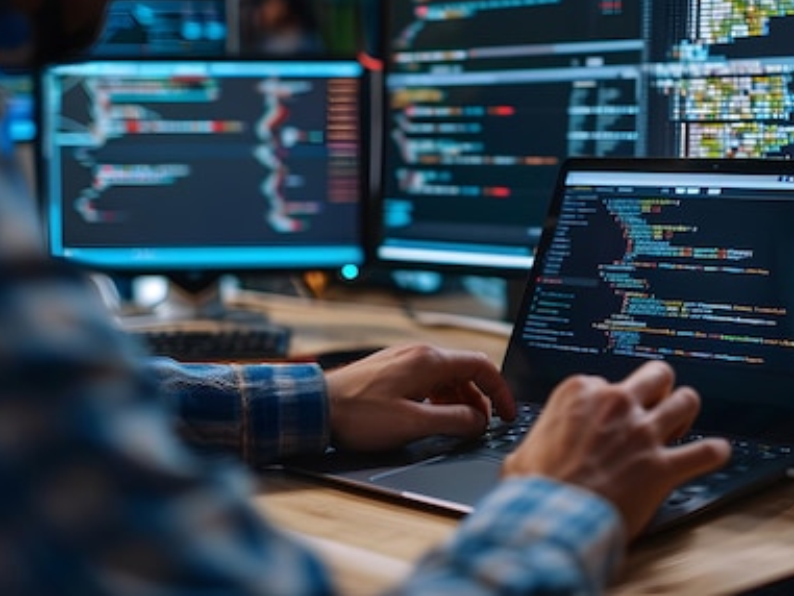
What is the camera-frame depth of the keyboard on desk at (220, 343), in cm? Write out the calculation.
Edge pixels: (132, 333), (292, 333)
Actual span parallel to the image plane ~ 19.3 cm
Span in the image = 292 - 132 = 160 px
Focal length ~ 1290 px
Distance = focal length * actual span / span in the image = 1290 * 19.3 / 160 = 155.6 cm
